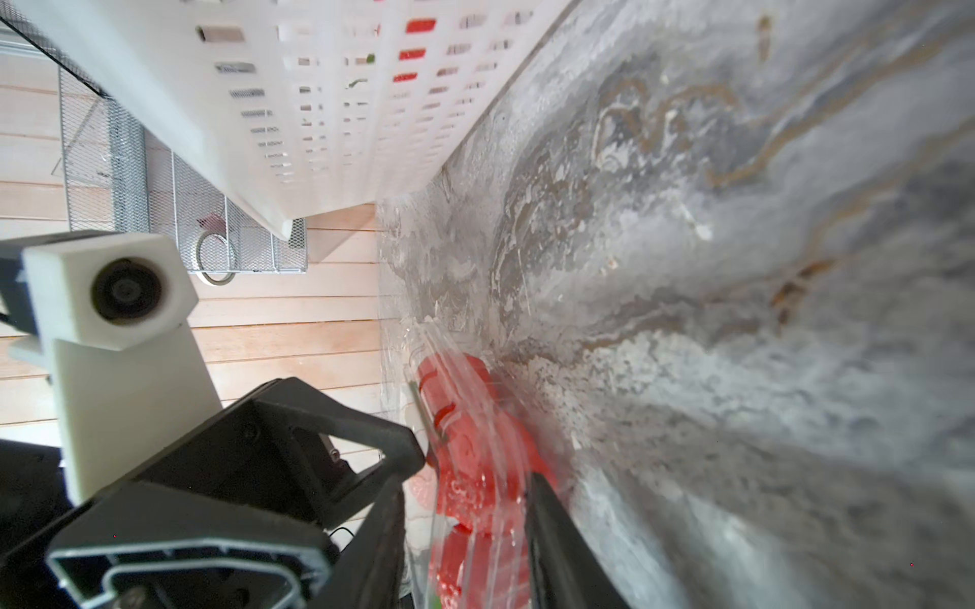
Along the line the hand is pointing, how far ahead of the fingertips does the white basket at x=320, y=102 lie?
Roughly 2.4 inches.
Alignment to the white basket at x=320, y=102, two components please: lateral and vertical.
Left 1.9 inches, up 3.6 inches.
